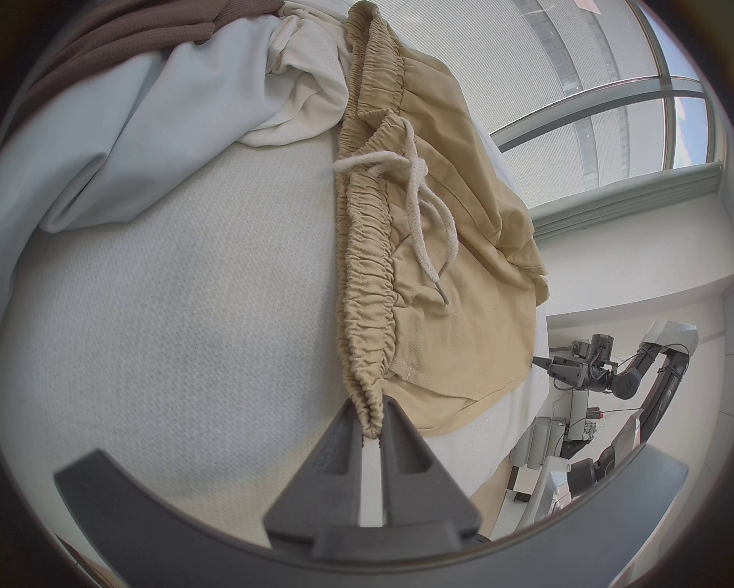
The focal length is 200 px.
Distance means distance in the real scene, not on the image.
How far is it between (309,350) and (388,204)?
9.3 cm

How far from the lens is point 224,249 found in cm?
6.9

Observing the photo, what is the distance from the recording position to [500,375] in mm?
217

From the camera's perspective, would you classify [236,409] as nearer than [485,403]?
Yes

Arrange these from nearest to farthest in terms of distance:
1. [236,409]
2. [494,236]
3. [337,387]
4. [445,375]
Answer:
1. [236,409]
2. [337,387]
3. [445,375]
4. [494,236]

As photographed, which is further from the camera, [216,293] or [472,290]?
[472,290]

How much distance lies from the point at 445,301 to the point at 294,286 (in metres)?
0.10

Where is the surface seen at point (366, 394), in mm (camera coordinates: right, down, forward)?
(0, 41, 76)

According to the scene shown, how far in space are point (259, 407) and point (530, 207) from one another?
2082 millimetres

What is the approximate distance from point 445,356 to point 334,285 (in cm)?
10.1

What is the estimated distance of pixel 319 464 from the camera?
1.90 inches

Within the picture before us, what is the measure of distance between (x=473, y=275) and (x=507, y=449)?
0.35m

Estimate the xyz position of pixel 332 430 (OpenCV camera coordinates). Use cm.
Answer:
(-1.3, 4.9, 6.3)

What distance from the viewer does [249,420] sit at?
0.06m

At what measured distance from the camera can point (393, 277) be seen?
10.3 centimetres

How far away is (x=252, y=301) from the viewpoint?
7.3 cm

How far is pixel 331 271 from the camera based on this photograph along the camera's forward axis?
0.323 feet

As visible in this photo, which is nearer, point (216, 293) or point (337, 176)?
point (216, 293)

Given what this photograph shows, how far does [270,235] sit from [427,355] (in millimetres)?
114

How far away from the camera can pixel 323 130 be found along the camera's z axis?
4.07 inches

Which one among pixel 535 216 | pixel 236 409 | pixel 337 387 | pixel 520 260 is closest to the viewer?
pixel 236 409

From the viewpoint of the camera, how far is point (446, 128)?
111 millimetres

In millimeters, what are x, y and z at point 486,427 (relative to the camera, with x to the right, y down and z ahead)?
(146, 163, 191)
